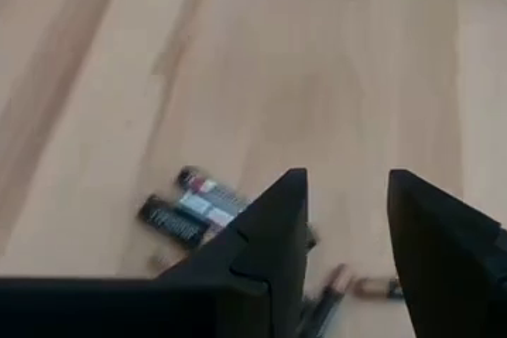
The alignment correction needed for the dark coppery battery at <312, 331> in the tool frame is 0.008m left and 0.122m down.
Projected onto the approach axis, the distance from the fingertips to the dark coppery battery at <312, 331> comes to 0.070m.
